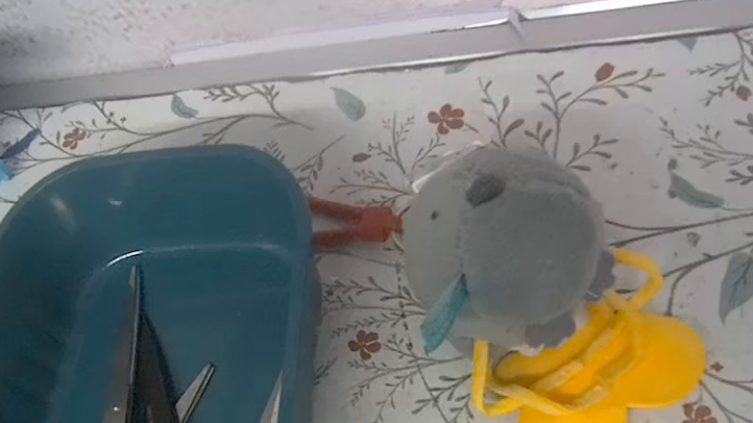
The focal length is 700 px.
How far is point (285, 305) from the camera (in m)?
0.355
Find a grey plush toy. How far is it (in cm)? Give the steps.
Location: (507, 254)
Edges: (405, 250), (604, 244)
Apparent size = √((604 - 405)² + (250 - 244)²) = 199 px
Physical size ≈ 7.4 cm
Depth = focal length × physical size / apparent size = 700 × 7.4 / 199 = 26.0 cm
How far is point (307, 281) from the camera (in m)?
0.292
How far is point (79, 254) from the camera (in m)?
0.378
